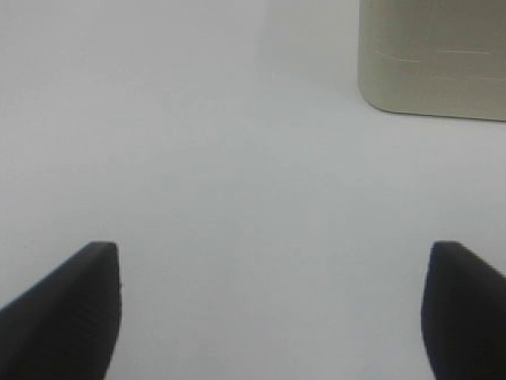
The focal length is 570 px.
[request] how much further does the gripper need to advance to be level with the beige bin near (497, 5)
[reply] Estimated 26.3 cm.
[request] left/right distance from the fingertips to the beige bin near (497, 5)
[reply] My estimate is 14.6 cm right.
